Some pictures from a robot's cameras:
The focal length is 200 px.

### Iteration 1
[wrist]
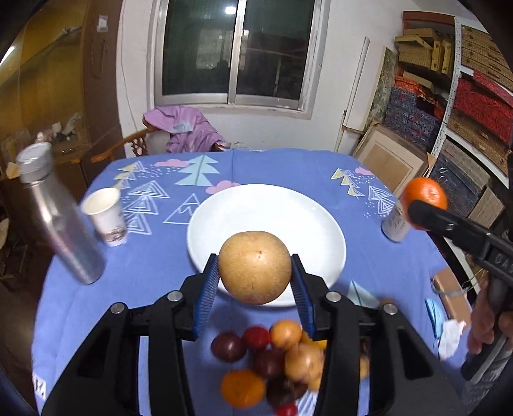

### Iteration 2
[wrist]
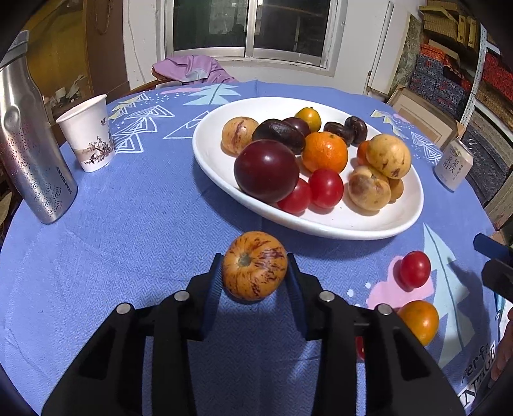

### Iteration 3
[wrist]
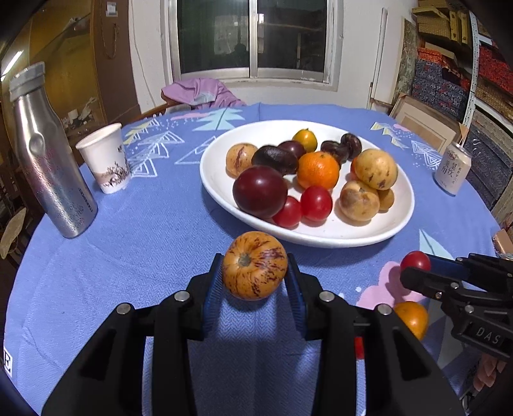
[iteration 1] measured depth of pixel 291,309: 24.9 cm
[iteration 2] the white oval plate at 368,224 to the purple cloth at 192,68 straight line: 101.5 cm
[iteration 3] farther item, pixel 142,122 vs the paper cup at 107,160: pixel 142,122
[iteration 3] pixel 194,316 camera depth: 7.0 cm
